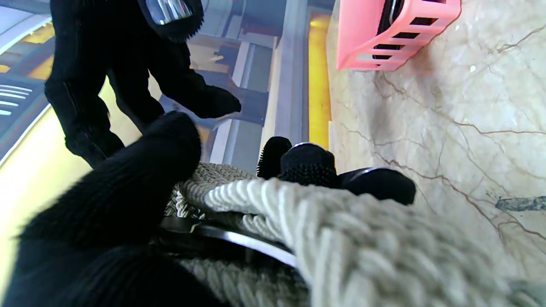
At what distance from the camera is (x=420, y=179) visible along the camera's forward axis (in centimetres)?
24.2

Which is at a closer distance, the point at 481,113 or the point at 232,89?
the point at 481,113

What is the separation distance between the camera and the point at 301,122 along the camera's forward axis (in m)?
0.587

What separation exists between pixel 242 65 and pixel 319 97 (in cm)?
23.2

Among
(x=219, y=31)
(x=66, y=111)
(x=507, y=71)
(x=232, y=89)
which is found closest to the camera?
(x=66, y=111)

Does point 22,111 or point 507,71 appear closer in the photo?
point 507,71

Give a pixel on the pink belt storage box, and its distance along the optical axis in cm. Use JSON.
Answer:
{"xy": [384, 33], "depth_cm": 23.4}

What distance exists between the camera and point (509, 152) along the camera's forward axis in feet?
0.503

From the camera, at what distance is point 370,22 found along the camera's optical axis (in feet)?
1.036

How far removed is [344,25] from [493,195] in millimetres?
265

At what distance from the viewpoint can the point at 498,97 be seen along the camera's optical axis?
6.48 inches

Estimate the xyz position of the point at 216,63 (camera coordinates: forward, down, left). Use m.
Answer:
(0.642, -0.269, 0.138)

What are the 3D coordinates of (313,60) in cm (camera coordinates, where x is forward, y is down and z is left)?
(71.8, -31.2, -14.4)

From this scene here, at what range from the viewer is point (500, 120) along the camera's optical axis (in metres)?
0.161

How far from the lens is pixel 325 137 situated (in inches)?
22.85

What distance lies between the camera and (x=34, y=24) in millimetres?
627

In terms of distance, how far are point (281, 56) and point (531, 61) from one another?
2.060 ft

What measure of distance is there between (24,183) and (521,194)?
0.635 m
